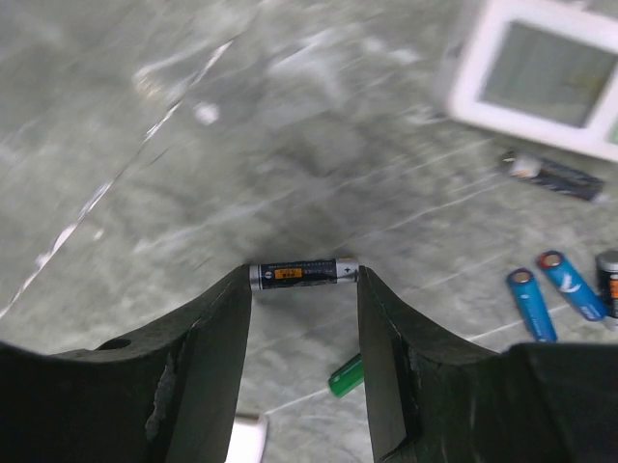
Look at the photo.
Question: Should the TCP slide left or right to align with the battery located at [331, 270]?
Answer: right

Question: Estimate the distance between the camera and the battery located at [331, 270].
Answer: about 0.15 m

